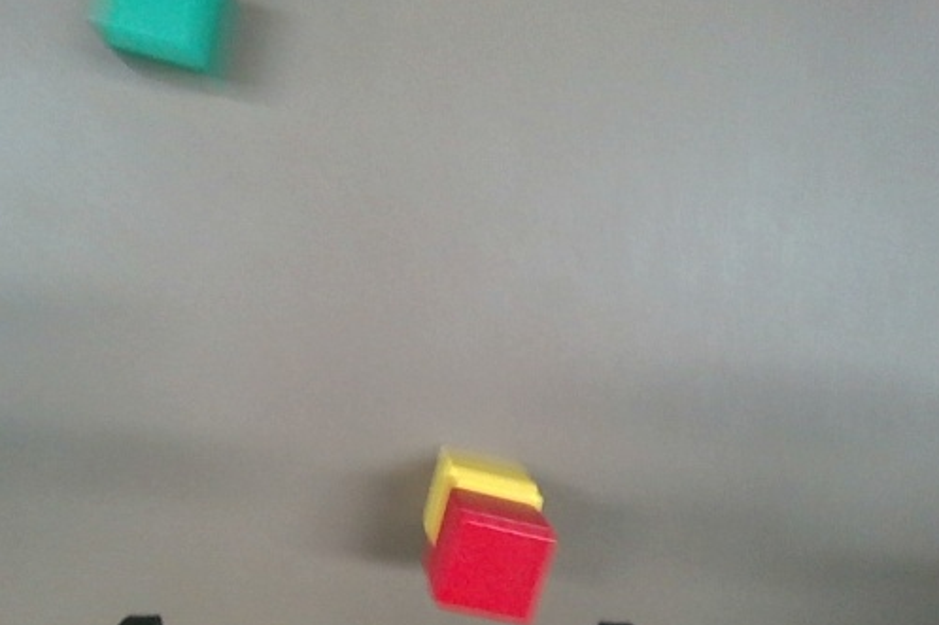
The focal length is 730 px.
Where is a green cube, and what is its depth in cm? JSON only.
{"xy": [163, 4], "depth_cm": 35.0}
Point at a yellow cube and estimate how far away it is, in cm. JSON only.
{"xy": [465, 471], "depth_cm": 41.4}
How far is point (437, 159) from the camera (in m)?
0.416
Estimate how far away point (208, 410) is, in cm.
43.2
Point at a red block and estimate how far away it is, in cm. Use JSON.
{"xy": [494, 550], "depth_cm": 34.8}
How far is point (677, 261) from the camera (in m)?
0.435
